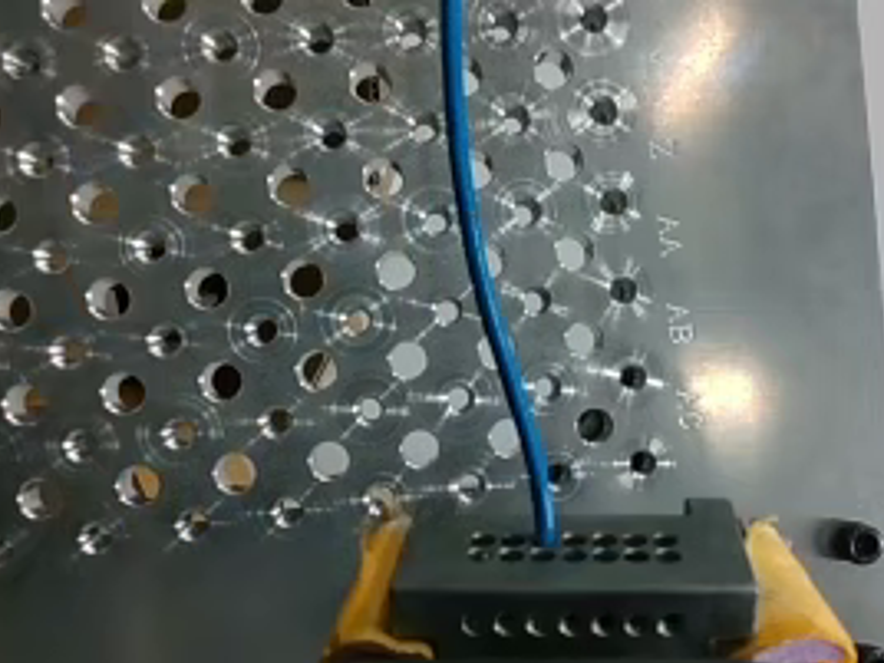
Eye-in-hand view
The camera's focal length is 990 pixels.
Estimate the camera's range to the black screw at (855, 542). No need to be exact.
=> 23 cm
